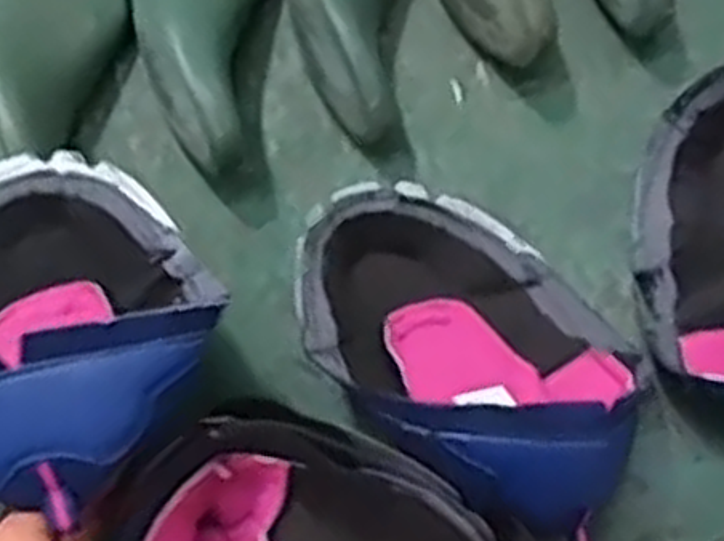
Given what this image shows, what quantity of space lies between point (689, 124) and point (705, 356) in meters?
0.135

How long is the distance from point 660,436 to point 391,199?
205 millimetres

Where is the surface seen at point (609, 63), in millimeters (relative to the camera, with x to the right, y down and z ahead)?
(152, -127, 717)

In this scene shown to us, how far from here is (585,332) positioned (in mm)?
661

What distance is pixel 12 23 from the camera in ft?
2.247

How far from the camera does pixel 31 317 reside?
62.0 cm

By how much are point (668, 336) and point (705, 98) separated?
0.459 ft

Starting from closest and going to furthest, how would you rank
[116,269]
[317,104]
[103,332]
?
1. [103,332]
2. [116,269]
3. [317,104]

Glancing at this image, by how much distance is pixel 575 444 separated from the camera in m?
0.561

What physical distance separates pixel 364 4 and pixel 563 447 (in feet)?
0.950

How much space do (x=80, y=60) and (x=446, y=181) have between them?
0.727 ft

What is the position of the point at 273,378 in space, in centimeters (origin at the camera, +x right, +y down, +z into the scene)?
(-5.0, 6.1, 66.9)

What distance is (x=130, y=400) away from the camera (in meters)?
0.534

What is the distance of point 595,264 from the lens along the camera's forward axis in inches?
26.61

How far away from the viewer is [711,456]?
640 millimetres

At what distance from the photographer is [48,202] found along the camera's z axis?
25.60 inches

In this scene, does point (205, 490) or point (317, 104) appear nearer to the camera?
point (205, 490)

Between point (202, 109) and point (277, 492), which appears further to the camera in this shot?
point (202, 109)

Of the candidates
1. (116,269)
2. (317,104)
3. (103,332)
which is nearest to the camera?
(103,332)

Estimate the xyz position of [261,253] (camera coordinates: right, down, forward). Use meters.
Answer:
(-0.059, -0.010, 0.703)

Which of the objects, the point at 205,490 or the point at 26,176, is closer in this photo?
the point at 205,490

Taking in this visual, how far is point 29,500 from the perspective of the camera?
21.06 inches

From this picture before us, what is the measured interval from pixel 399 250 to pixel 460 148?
7.5 cm
